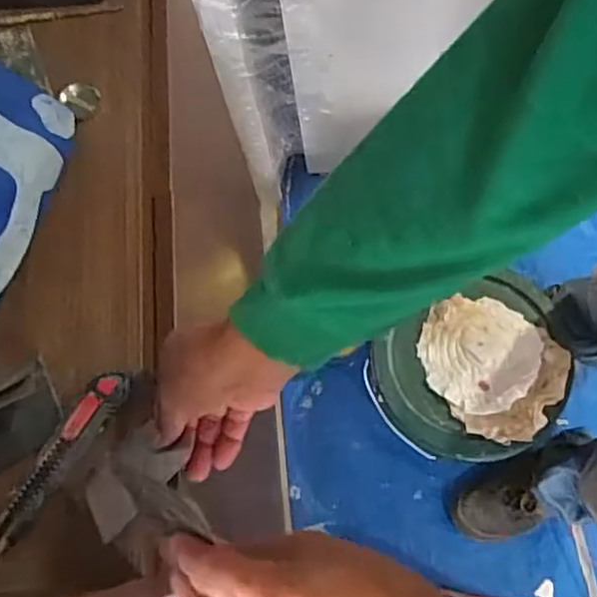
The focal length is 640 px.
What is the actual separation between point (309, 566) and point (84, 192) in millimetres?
414

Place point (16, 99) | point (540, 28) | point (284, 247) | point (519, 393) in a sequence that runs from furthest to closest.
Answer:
point (519, 393), point (16, 99), point (284, 247), point (540, 28)

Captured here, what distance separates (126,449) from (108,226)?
22.5 cm

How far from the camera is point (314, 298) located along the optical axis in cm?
36.1

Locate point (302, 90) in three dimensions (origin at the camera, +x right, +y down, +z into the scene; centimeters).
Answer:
(0.9, -37.7, 112.6)

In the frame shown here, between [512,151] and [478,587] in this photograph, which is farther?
[478,587]

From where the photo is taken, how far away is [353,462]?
1256mm

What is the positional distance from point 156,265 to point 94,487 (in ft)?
0.721

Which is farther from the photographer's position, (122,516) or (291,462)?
(291,462)

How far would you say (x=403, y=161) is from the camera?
0.313m

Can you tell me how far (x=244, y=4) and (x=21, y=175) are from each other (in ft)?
1.618

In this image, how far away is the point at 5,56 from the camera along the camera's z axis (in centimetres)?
64.0

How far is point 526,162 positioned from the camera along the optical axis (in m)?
0.276

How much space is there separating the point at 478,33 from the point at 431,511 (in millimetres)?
1087

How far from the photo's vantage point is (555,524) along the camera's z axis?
1190 millimetres

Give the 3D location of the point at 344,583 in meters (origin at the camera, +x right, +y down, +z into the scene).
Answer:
(0.024, 0.142, 0.329)

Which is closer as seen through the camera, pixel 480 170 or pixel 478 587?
pixel 480 170

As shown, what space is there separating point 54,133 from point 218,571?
1.314 ft

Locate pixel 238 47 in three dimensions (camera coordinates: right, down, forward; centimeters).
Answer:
(-9.0, -37.9, 93.7)

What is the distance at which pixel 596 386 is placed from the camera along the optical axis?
1277 millimetres

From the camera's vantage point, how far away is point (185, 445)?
0.499 m

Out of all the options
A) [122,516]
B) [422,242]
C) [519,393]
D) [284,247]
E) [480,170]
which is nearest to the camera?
[480,170]

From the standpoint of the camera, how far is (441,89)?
28.8cm
